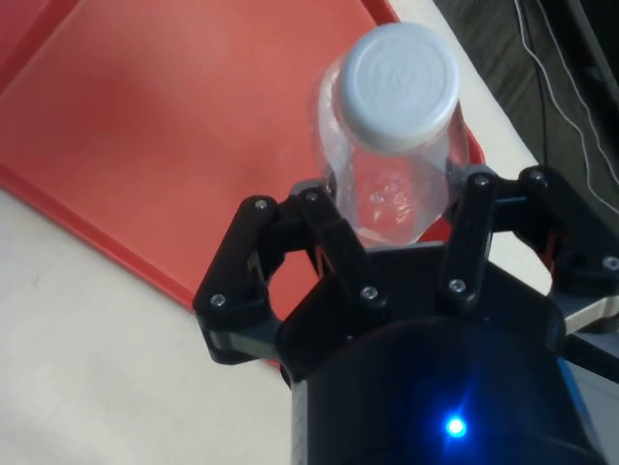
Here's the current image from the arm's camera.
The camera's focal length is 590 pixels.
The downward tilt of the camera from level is 52 deg.
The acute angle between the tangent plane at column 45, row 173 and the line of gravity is 90 deg.
